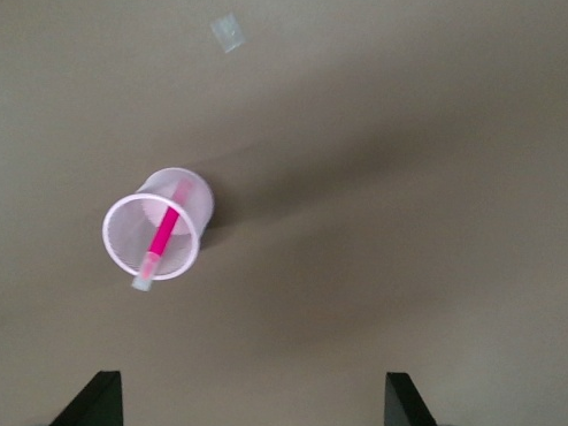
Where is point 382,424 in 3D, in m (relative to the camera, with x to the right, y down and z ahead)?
(0.139, 0.299, 0.628)

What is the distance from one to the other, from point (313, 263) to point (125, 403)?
35.0 centimetres

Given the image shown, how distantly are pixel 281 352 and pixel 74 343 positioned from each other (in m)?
0.276

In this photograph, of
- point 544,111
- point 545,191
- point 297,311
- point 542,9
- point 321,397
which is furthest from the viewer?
point 321,397

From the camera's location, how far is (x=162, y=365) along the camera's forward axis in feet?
1.970

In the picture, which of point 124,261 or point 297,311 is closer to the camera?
point 124,261

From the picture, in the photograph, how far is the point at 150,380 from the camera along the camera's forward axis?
2.006 ft

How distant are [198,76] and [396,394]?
39.0 cm

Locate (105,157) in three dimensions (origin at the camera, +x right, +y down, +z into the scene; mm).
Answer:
(-196, -61, 487)

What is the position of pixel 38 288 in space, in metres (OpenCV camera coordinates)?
(-0.310, 0.095, 0.559)

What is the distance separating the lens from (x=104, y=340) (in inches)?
23.13

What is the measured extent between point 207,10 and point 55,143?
21.9 cm

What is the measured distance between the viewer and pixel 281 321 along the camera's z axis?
1.851 ft

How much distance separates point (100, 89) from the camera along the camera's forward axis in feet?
1.504

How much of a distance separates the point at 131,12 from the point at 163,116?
0.103 m

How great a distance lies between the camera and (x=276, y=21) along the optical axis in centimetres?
42.7

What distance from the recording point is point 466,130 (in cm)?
46.1

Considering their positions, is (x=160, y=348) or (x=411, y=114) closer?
(x=411, y=114)

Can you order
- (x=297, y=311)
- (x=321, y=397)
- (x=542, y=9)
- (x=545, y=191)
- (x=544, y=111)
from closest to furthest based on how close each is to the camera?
(x=542, y=9), (x=544, y=111), (x=545, y=191), (x=297, y=311), (x=321, y=397)

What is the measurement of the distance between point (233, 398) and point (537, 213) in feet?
1.493

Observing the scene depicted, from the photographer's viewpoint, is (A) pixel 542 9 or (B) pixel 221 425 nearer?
(A) pixel 542 9

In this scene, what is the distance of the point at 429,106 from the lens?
0.453m

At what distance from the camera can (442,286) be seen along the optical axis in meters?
0.536
